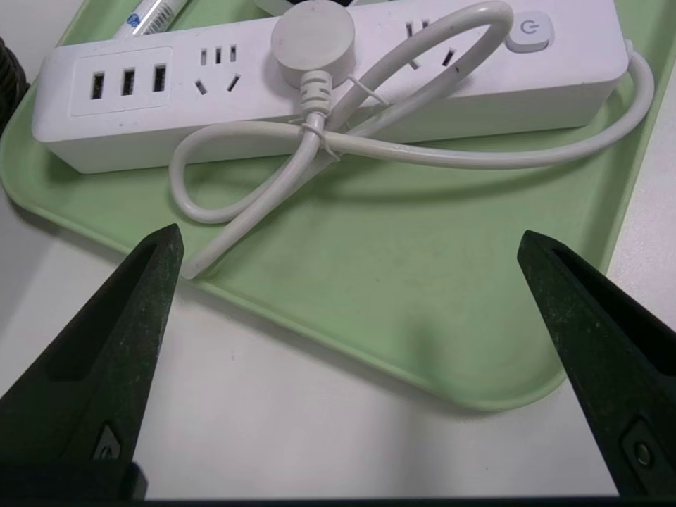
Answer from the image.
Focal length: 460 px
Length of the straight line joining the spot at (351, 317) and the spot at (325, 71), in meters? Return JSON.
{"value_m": 0.091}

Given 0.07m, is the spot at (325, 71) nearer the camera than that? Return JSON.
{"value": false}

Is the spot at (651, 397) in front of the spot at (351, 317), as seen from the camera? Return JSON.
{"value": true}

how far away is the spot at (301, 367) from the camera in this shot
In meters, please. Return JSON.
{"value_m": 0.179}

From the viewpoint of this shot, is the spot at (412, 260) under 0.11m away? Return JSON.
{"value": false}

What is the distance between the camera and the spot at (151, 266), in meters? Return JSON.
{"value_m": 0.101}

